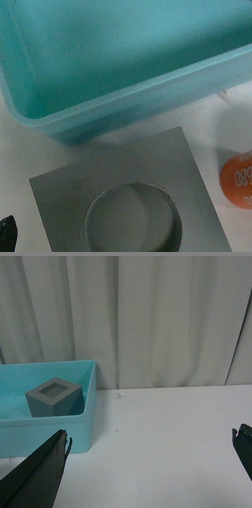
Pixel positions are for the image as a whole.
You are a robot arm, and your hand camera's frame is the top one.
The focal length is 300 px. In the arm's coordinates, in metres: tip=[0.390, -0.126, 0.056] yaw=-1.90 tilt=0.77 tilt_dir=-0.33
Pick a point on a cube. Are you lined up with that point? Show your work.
Cube: pixel (134, 232)
Spot straight below the gripper: (117, 225)
Error right in the picture ≈ 0.009 m
Error up in the picture ≈ -0.003 m
Picture right, in the arm's axes = (cos(yaw), sin(yaw)) = (cos(-1.90), sin(-1.90)) = (-0.323, -0.946)
Picture up, in the arm's axes = (-sin(yaw), cos(yaw)) = (0.946, -0.323)
Move = error right * picture right + error up * picture up = 0.009 * (-0.323, -0.946) + (-0.003) * (0.946, -0.323) = (-0.006, -0.008) m
New position = tip + move = (0.390, -0.126) + (-0.006, -0.008) = (0.384, -0.134) m
Distance to move = sqrt((-0.006)^2 + (-0.008)^2) = 0.010 m
Lined up (within 0.02 m)? 0.010 < 0.02, so yes
